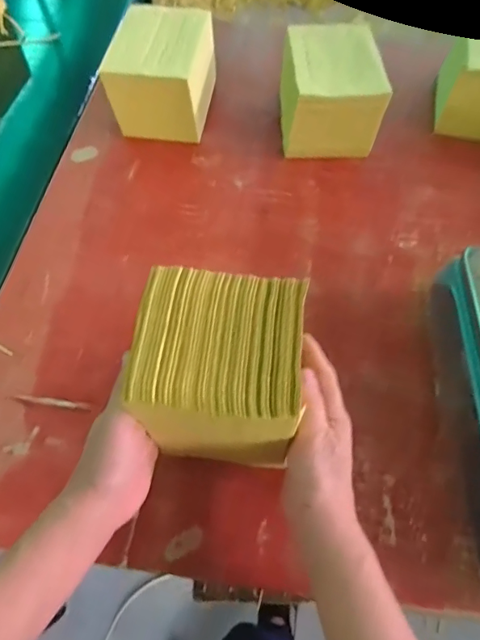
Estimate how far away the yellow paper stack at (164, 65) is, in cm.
66.7
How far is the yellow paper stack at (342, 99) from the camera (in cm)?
64.6
